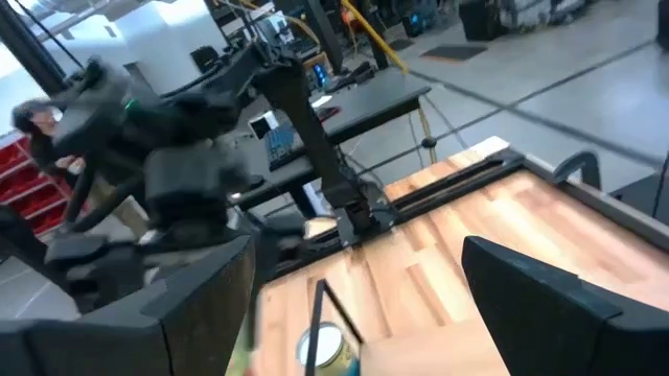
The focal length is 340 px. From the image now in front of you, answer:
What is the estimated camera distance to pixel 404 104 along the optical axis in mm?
1038

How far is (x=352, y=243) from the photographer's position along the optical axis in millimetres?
755

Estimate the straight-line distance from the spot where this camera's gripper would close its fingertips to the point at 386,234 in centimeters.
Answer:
65.8

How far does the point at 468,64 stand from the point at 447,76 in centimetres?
34.0

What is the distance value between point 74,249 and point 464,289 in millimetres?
519

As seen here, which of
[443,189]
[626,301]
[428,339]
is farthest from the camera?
[443,189]

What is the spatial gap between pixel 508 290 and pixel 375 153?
316.0cm

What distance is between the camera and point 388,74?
1.354 meters

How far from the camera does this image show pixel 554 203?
0.619 meters

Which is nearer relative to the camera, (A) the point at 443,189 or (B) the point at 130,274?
(B) the point at 130,274

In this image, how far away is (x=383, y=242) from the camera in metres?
0.733

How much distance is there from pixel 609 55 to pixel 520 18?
1.851 meters

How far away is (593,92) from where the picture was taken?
255.0cm

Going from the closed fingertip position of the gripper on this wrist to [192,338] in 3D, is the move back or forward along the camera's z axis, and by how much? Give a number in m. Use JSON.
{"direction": "back", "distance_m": 0.042}

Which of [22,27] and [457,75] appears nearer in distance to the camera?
[22,27]

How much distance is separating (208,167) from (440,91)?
13.440 ft

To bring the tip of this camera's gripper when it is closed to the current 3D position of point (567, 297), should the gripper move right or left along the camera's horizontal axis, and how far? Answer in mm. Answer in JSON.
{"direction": "right", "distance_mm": 36}

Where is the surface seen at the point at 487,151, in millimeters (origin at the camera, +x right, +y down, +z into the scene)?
(385, -93, 834)

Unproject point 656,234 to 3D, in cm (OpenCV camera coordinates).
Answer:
(45.7, 6.4, 47.0)

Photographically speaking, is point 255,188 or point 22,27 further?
point 255,188

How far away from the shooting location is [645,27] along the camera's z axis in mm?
3085

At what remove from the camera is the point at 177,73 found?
481.3 centimetres

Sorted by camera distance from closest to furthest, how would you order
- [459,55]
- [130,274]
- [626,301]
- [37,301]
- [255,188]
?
[626,301]
[130,274]
[255,188]
[37,301]
[459,55]

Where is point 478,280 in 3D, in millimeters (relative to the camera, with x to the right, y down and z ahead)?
(42, 26, 97)

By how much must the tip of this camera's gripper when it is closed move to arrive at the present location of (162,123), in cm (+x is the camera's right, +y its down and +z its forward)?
(-14.8, -7.2, 16.3)

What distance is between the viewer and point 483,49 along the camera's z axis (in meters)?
4.612

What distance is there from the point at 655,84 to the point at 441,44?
3.493m
